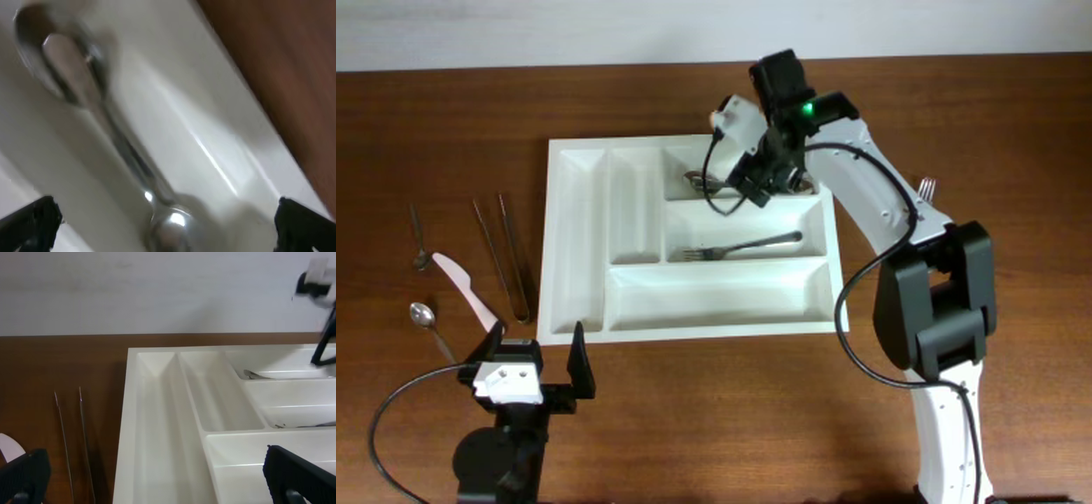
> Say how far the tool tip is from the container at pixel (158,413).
about 262 mm
